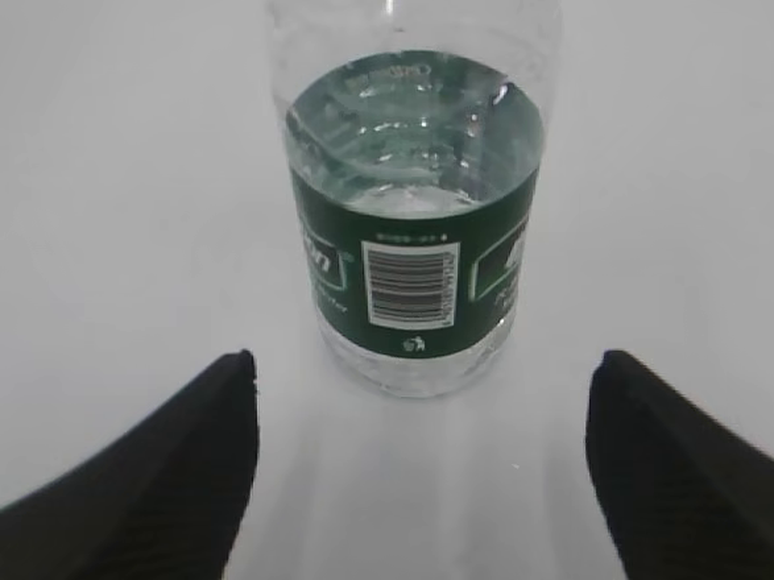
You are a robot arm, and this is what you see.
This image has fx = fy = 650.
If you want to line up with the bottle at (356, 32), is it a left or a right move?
left

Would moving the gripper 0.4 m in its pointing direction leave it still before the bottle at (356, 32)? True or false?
False

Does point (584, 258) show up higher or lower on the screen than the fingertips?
Higher

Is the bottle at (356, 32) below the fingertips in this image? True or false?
False

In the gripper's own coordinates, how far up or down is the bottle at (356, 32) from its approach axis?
0.033 m up

